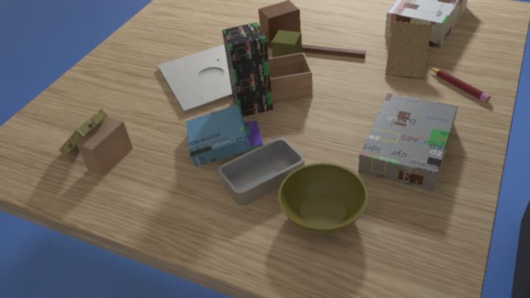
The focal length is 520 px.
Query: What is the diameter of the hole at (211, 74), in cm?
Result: 5 cm
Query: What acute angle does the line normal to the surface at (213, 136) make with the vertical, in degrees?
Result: 10 deg
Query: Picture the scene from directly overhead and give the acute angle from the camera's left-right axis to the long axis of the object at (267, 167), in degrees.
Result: 32 deg
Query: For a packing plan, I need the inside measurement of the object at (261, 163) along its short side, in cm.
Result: 5 cm
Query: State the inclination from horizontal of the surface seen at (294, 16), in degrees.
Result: 90 deg
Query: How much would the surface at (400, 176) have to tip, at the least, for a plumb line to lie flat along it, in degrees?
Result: 0 deg
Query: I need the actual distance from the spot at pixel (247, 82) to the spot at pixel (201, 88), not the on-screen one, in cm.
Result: 12 cm
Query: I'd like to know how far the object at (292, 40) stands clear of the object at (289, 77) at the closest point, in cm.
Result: 4 cm
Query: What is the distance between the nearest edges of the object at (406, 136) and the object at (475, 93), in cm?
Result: 7 cm
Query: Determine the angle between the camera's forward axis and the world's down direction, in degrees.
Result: 47 deg
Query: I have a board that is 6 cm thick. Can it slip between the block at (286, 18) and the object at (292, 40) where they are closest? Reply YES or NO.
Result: NO
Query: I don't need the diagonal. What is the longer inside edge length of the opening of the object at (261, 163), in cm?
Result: 10 cm
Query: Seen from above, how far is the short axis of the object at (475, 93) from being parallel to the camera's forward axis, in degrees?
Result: 55 deg
